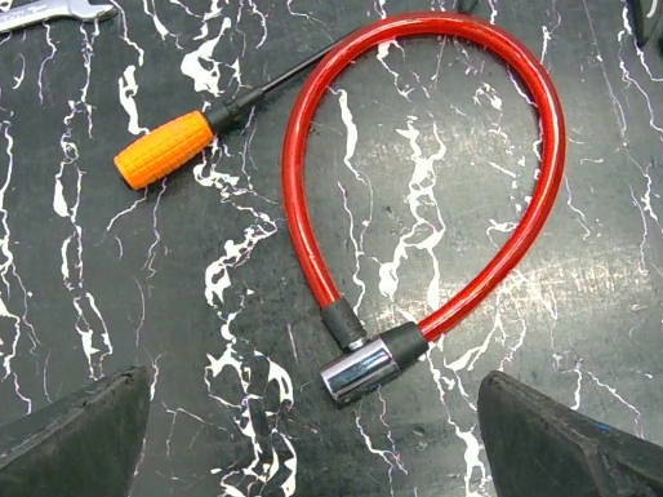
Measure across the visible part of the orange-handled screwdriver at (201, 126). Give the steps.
Real span ≈ 15.7 cm
Endpoints: (121, 175), (330, 49)
Span in pixels = √((330 - 121)² + (175 - 49)²) = 244 px
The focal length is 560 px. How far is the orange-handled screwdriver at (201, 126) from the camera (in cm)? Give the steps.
Depth = focal length × real span / span in pixels = 560 × 15.7 / 244 = 36.0 cm
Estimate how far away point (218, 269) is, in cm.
34.9
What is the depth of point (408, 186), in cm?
34.3
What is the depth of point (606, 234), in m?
0.323
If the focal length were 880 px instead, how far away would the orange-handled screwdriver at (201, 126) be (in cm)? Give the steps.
Depth = focal length × real span / span in pixels = 880 × 15.7 / 244 = 56.6 cm
